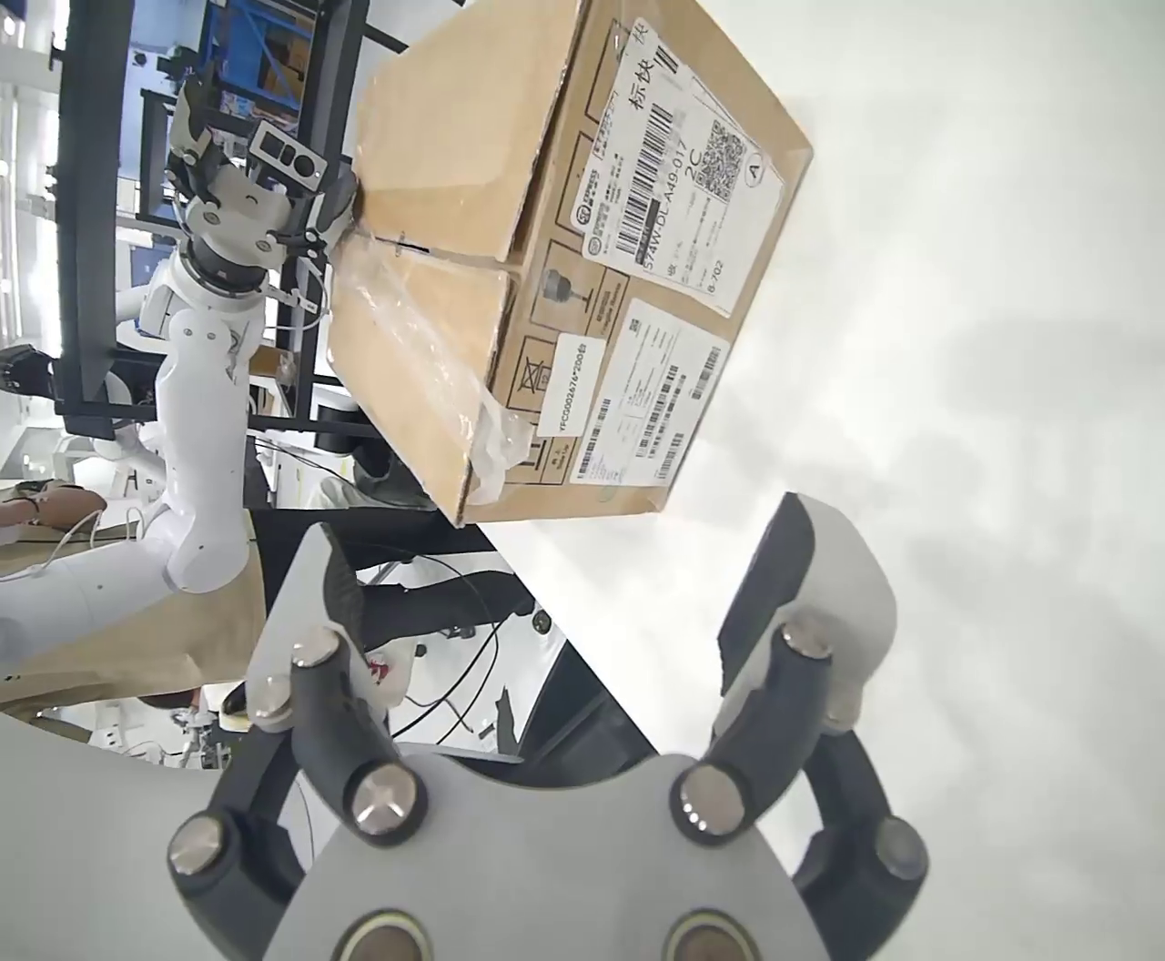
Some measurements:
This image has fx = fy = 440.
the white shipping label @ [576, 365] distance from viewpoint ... 0.217 m
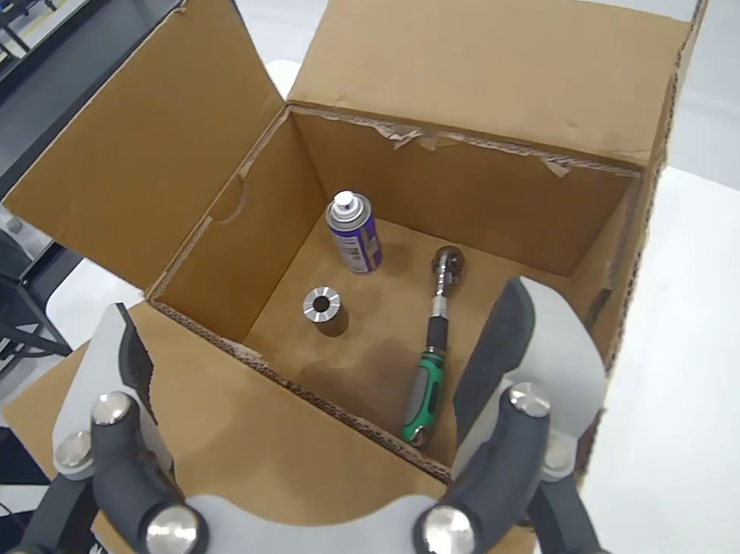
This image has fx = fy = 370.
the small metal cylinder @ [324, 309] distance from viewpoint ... 0.384 m
